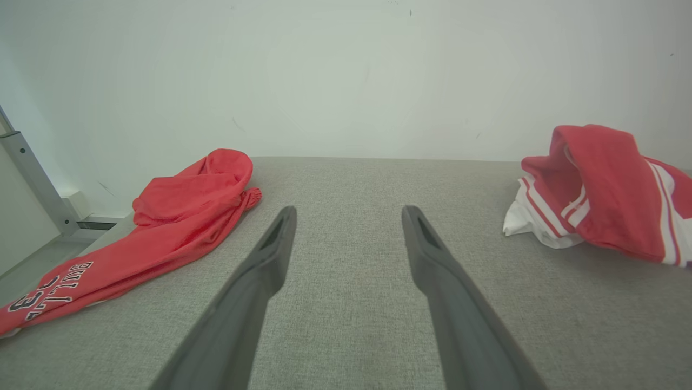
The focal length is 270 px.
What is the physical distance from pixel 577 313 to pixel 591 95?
1.987 feet

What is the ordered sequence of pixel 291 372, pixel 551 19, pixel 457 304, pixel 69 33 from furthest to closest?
pixel 69 33
pixel 551 19
pixel 291 372
pixel 457 304

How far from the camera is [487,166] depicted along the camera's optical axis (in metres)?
0.437

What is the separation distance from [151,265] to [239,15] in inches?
21.84

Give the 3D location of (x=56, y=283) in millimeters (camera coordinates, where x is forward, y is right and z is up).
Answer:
(217, -257, -68)

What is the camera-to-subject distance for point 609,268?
0.235 meters

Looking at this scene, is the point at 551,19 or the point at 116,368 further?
the point at 551,19

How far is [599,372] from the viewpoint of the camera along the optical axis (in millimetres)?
168

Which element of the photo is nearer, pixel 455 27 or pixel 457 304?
pixel 457 304

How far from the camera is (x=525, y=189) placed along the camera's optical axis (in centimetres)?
28.8

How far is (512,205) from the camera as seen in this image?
0.292 m

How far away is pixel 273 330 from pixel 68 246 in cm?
90.2

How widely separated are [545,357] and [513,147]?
0.581 meters

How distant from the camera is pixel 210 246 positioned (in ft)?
0.869

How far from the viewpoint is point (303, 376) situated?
17.7cm

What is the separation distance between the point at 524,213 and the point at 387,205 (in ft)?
0.485

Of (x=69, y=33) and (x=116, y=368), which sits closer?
(x=116, y=368)

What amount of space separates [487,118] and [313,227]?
1.738ft

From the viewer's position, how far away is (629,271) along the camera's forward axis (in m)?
0.230

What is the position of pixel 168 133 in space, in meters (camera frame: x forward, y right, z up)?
(0.676, -0.469, 0.193)

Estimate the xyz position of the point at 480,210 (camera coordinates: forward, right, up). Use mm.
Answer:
(313, 161, -4)

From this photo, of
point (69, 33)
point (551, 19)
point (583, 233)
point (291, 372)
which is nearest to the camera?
point (291, 372)

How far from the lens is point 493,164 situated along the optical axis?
451 millimetres
